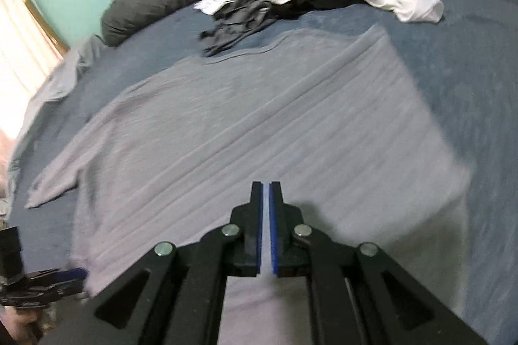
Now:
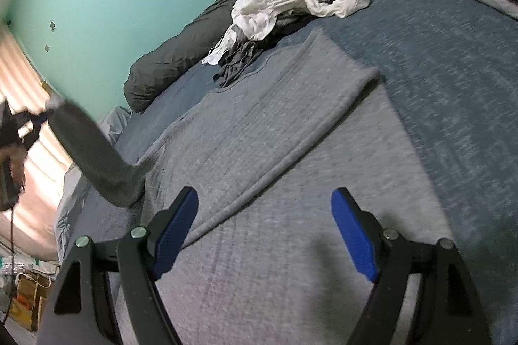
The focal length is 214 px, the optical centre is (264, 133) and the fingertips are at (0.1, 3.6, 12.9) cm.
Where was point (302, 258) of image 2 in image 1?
out of view
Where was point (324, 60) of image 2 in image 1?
[386, 96]
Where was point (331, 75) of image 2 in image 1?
[395, 137]
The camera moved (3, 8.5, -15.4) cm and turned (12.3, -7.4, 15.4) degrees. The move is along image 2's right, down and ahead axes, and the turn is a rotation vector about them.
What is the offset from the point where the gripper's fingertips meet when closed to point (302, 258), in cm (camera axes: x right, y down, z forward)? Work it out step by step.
In image 1: out of view, so can't triangulate
Depth by eye: about 15.6 cm
Right of the camera: about 3.2 cm
Down from the camera: about 10.6 cm
From the fingertips = (right, down, depth) - fingertips = (3.2, 10.6, 15.6) - (0.1, 3.6, 12.9) = (3.1, 7.0, 2.7) cm
Would the fingertips close on that exact spot? no
